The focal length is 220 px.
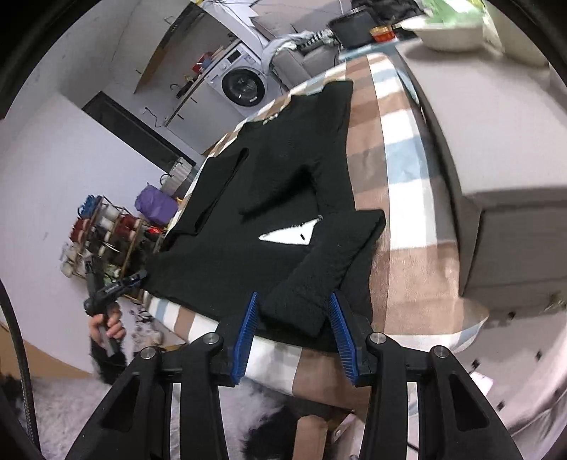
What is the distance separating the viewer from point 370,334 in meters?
0.079

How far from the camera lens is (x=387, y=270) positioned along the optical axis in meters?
0.150

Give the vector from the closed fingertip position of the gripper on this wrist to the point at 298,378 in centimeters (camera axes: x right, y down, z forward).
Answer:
(0.5, 6.9, 2.0)

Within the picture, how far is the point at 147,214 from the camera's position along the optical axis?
61.90 inches

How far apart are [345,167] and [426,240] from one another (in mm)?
119

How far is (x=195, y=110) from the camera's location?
2.255 meters

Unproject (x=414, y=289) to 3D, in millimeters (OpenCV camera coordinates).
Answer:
(85, 30, 130)

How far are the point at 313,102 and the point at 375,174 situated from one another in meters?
0.268

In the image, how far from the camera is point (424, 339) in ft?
0.362

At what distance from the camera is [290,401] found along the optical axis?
226 mm

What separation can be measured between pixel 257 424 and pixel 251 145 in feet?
1.672

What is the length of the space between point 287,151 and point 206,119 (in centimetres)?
285.5

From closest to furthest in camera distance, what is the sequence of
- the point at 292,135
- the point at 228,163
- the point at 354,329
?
the point at 354,329, the point at 292,135, the point at 228,163

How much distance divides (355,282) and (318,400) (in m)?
0.095

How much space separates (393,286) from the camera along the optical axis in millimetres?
142

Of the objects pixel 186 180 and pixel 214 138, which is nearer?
pixel 186 180

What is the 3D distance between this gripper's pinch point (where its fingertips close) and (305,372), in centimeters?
6.7

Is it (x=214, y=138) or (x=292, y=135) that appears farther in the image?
(x=214, y=138)

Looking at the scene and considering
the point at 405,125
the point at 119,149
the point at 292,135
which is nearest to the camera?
the point at 405,125

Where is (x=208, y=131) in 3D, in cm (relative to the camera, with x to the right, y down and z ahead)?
(-117.1, -160.8, 258.8)

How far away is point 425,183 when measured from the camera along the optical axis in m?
0.158

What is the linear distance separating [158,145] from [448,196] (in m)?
3.518

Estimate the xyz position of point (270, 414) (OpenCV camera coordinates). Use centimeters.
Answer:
(-2.7, 21.9, 21.7)

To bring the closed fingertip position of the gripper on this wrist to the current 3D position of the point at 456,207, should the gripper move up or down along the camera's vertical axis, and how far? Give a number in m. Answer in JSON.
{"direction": "up", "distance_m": 0.063}

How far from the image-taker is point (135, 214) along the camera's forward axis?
168.1 cm

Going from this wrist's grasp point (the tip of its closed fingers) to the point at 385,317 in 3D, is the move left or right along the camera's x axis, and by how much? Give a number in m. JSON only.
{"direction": "right", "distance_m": 0.064}

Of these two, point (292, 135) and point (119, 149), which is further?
point (119, 149)
